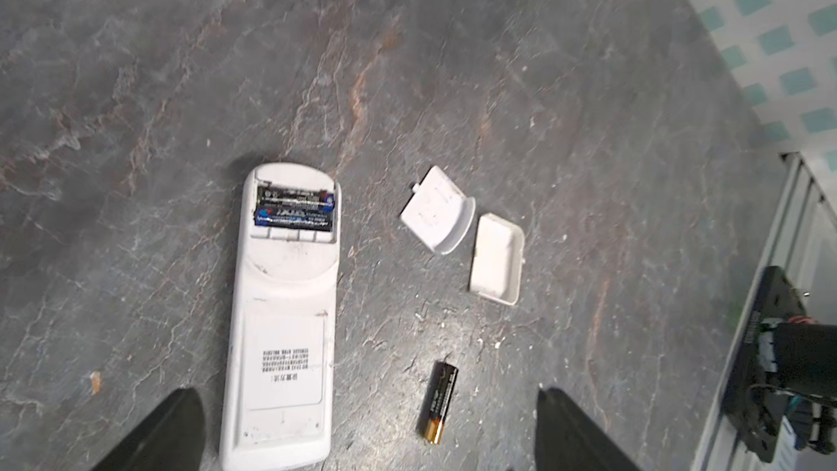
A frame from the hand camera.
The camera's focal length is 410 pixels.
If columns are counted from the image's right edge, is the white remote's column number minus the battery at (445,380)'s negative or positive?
Positive.
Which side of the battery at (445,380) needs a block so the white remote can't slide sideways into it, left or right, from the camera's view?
Left.
